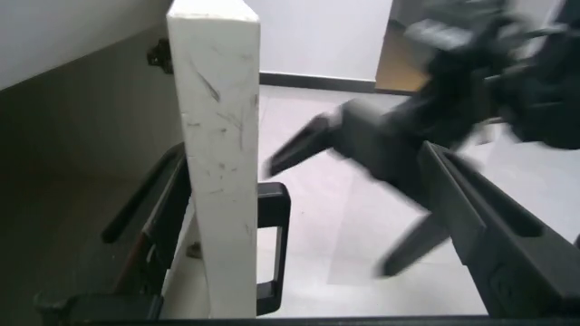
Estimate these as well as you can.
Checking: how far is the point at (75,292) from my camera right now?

Approx. 6.4 cm

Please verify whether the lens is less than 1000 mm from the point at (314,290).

Yes

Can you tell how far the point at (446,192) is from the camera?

Approx. 10.2 cm

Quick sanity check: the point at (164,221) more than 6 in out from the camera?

No

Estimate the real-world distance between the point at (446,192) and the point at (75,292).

Approx. 10.9 cm

